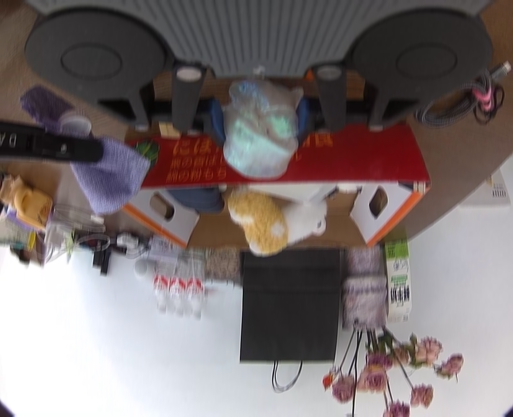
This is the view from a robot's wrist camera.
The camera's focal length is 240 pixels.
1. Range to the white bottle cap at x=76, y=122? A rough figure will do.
132 mm
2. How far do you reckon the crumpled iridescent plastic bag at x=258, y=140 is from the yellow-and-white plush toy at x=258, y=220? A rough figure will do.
185 mm
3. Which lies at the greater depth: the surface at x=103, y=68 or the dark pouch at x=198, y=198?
The dark pouch at x=198, y=198
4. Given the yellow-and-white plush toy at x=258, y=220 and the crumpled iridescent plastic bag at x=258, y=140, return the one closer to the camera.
The crumpled iridescent plastic bag
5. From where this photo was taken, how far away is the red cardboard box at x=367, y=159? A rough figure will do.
185 mm
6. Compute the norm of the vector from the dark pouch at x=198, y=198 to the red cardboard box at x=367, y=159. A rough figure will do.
201 mm
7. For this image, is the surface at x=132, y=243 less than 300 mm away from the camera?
No
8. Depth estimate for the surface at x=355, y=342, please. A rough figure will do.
571 mm
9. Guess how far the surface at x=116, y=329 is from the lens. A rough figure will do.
668 mm
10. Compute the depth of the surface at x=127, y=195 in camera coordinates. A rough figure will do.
173 mm
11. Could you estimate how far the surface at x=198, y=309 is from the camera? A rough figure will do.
655 mm
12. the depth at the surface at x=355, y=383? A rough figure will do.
407 mm
